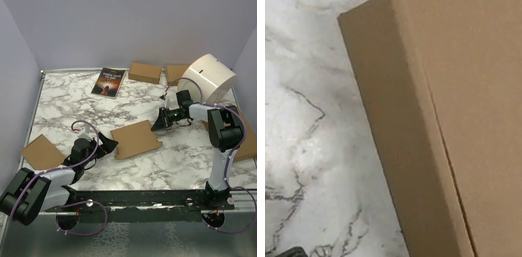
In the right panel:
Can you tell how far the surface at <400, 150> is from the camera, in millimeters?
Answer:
The camera is 174 millimeters from the surface at <400, 150>.
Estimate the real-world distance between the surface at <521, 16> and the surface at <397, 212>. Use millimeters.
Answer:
Looks like 95 millimeters.
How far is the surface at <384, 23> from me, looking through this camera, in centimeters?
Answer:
The camera is 16.6 centimeters from the surface at <384, 23>.
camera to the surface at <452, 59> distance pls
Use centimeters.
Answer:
Roughly 17.2 centimeters from the viewpoint.
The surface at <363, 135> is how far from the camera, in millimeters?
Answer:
About 182 millimeters from the camera.
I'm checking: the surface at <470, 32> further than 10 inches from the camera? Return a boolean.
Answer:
false
